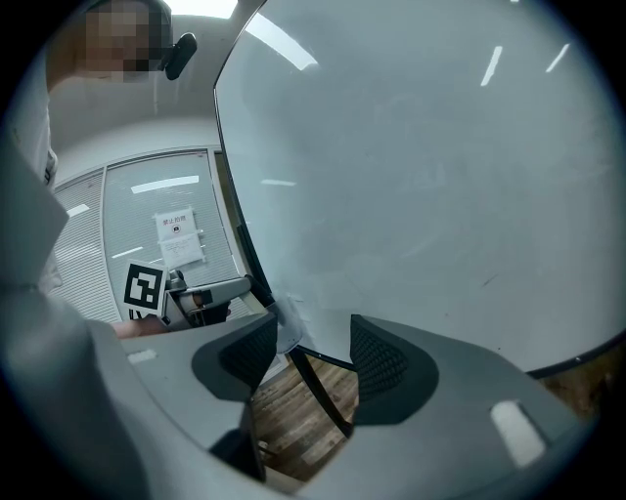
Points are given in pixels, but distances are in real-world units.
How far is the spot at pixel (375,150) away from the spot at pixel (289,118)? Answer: The distance is about 131 mm.
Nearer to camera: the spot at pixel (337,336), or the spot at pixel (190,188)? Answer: Looks like the spot at pixel (337,336).
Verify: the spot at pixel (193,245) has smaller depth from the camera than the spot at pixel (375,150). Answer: No.
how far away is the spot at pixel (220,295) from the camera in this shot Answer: The depth is 182 mm.
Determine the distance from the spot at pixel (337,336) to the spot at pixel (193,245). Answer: My estimate is 1333 mm.
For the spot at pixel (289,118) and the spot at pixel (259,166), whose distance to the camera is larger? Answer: The spot at pixel (259,166) is further.
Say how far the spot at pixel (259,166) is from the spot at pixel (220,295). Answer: About 214 mm.
